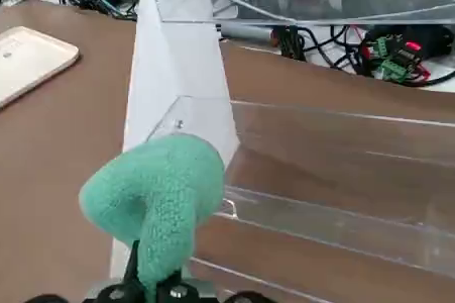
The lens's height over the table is 29.5 cm.
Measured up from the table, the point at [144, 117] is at 14.2 cm.
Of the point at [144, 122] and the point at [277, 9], the point at [277, 9] is higher.
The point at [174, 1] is 19.6 cm above the table.
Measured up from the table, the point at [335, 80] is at 0.0 cm.
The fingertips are 16.2 cm off the table.
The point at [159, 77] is 15.6 cm above the table.
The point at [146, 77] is 16.4 cm above the table.
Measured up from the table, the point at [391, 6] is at 19.2 cm.
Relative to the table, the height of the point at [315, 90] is 0.0 cm.
